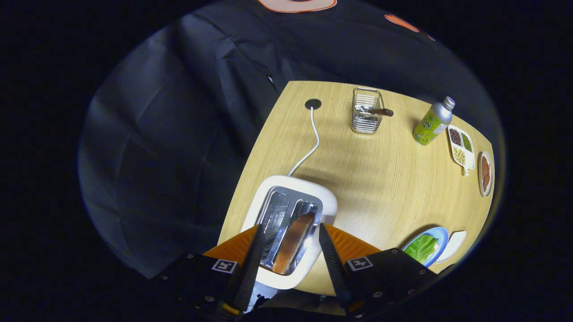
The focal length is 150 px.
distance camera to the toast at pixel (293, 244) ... 17cm
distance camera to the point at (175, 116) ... 43cm
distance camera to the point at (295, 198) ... 21cm
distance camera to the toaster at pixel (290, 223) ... 20cm
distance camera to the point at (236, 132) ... 79cm
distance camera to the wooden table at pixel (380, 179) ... 32cm
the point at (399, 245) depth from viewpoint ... 24cm
